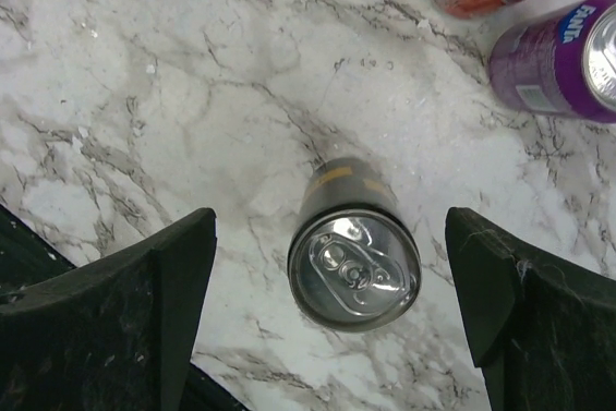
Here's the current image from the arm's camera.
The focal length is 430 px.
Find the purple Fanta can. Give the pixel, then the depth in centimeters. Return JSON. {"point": [589, 56], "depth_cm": 19.8}
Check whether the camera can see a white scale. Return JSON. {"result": false}
